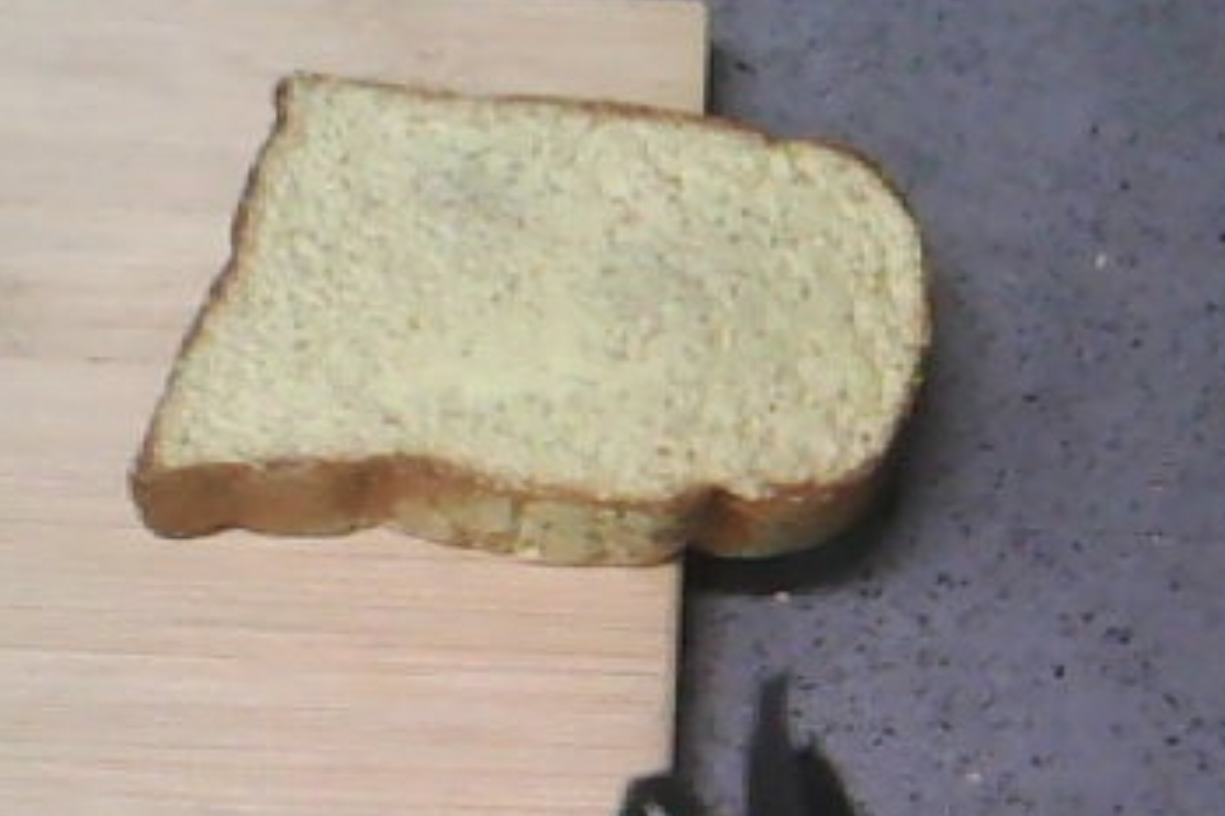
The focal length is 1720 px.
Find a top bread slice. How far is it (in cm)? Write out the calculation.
Location: (561, 330)
Endpoints: (208, 301), (918, 375)
Apparent size = √((918 − 208)² + (375 − 301)²) = 714 px
Actual size ≈ 13.9 cm
Depth = focal length × actual size / apparent size = 1720 × 13.9 / 714 = 33.5 cm
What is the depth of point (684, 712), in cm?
32.0
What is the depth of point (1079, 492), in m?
0.355
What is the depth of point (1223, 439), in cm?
36.4
